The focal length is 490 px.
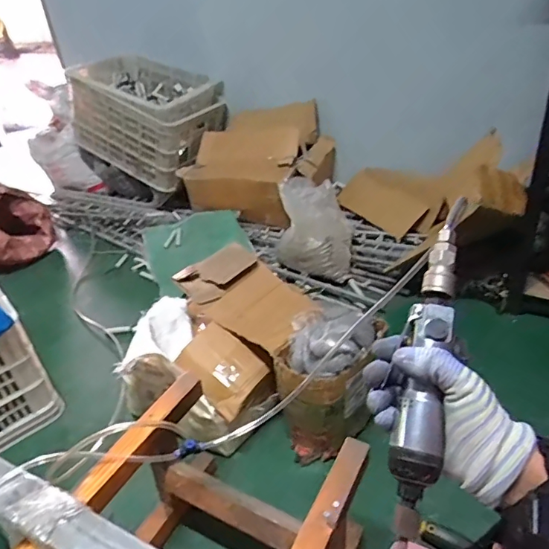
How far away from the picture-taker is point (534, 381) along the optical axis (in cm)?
131.4

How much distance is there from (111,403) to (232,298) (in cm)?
45.3

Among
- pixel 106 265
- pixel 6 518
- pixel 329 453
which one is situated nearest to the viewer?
pixel 6 518

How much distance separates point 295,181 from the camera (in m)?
1.491

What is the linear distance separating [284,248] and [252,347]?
489 mm

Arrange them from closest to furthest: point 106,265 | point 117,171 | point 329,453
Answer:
point 329,453 → point 106,265 → point 117,171

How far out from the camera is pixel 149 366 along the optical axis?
42.13 inches

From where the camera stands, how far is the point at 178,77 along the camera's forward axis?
2.011 meters

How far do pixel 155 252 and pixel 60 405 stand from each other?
633 millimetres

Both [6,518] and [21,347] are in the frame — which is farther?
[21,347]

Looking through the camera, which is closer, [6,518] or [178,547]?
[6,518]

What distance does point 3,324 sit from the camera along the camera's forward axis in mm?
975

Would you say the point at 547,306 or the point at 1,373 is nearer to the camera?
the point at 1,373

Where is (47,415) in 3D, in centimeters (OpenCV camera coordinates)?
(-53.2, 33.0, 113.8)

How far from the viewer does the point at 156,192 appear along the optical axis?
1.920m

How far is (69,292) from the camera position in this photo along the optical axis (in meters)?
1.717

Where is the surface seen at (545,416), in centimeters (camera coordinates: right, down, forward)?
(74.1, 38.9, 132.7)

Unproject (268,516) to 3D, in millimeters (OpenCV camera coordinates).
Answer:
(-10, 377, 755)

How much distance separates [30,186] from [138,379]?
1.749 metres

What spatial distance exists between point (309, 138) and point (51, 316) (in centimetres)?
105.5

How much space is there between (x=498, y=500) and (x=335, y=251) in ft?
3.702

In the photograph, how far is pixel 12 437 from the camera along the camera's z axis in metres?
1.086

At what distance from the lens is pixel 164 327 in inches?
43.23
